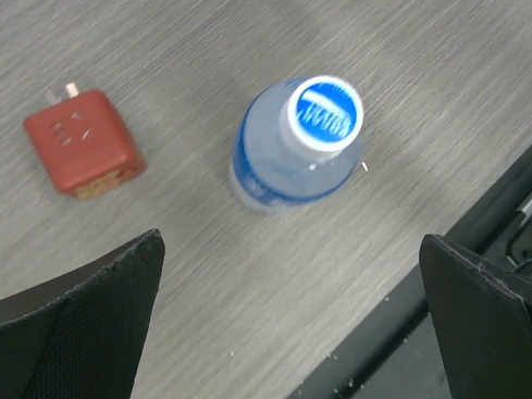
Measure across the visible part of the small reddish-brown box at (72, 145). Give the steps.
True size ≈ 5.8 cm
Endpoints: (42, 161), (122, 119)
Size in pixels = sqrt((122 - 42)^2 + (161 - 119)^2) = 90 px
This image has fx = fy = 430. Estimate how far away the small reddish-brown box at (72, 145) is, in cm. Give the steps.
Depth = focal length * true size / size in pixels = 430 * 5.8 / 90 = 27.7 cm
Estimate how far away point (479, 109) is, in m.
0.410
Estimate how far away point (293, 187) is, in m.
0.203
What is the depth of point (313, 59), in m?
0.383
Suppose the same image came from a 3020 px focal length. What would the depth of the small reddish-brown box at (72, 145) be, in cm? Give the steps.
Depth = focal length * true size / size in pixels = 3020 * 5.8 / 90 = 194.6 cm
